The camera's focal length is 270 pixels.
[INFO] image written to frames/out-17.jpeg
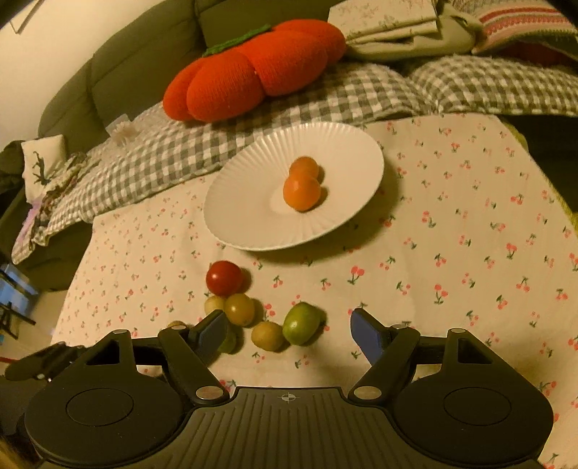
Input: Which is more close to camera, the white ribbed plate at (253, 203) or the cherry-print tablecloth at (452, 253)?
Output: cherry-print tablecloth
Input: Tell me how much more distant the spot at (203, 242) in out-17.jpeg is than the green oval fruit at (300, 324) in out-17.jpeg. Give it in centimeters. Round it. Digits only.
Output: 13
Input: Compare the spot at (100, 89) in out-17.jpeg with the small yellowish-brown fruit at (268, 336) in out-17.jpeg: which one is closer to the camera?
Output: small yellowish-brown fruit at (268, 336) in out-17.jpeg
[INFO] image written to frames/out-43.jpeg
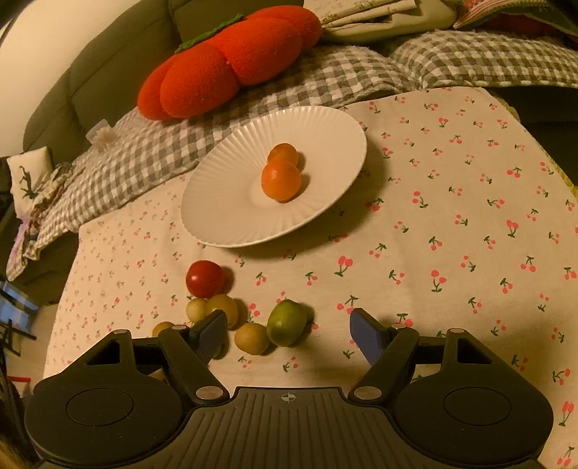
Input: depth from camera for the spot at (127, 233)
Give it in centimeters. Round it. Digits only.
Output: 39
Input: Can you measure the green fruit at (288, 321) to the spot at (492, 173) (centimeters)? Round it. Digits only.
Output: 23
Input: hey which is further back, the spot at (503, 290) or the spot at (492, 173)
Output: spot at (492, 173)
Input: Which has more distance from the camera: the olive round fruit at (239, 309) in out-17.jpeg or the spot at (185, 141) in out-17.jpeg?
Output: spot at (185, 141) in out-17.jpeg
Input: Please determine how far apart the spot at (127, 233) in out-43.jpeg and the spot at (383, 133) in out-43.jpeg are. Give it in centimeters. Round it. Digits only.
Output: 41
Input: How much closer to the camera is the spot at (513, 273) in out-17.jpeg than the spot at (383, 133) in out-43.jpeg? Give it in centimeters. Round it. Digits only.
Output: 11
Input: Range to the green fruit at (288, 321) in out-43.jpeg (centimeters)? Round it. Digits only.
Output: 19
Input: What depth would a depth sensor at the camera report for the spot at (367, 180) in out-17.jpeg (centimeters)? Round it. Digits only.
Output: 26
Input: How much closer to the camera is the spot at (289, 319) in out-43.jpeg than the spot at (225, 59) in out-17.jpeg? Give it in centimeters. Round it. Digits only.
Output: 15
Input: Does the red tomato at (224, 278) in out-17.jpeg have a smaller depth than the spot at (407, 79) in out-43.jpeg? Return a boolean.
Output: true
